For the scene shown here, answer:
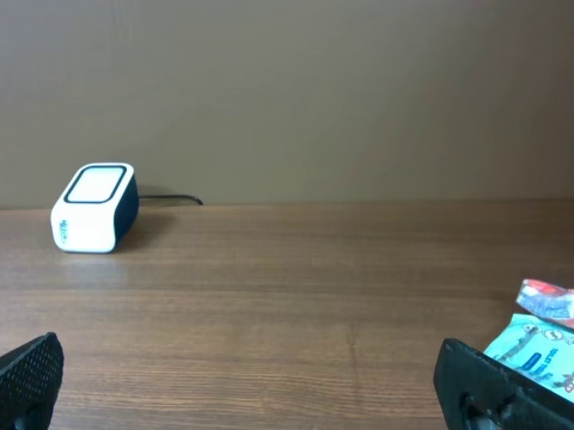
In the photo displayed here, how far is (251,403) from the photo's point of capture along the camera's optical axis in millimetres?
300

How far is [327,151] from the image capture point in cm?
60.7

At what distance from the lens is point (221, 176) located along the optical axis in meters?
0.620

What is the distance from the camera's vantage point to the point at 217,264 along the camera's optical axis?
47.7cm

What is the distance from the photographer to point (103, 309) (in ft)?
1.299

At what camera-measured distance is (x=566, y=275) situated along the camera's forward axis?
1.512 feet

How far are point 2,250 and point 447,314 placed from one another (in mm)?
567

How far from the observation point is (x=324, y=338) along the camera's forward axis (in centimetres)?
36.5

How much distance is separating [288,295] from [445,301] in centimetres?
16.2

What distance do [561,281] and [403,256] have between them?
163 millimetres

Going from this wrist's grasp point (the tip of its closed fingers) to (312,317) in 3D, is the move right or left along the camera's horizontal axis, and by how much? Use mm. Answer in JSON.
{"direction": "right", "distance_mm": 34}

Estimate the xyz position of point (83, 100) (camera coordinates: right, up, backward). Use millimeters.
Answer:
(-307, 173, -555)

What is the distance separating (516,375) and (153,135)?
1.923 ft

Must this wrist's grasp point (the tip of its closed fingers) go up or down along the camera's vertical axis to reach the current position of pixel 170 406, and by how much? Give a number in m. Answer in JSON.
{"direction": "down", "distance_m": 0.115}

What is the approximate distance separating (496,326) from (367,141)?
31.8 centimetres

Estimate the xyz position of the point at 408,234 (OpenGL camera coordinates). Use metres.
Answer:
(0.163, -0.027, -0.546)

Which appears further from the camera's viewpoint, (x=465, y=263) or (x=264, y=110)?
(x=264, y=110)

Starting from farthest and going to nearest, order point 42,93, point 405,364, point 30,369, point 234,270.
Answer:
point 42,93 > point 234,270 > point 405,364 > point 30,369

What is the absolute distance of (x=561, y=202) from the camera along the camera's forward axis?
2.108ft

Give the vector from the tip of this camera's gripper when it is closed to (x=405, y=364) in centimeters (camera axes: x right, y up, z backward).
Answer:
(11.0, -9.3, -24.5)

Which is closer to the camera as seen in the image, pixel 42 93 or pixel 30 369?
pixel 30 369

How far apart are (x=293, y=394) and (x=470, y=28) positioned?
20.20 inches

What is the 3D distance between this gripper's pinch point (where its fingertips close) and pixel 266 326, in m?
0.294

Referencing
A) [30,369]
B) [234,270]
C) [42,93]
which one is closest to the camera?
[30,369]

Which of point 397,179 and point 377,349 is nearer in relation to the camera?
point 377,349

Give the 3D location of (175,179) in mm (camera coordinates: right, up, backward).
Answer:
(-183, 58, -619)

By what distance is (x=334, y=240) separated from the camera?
532 millimetres
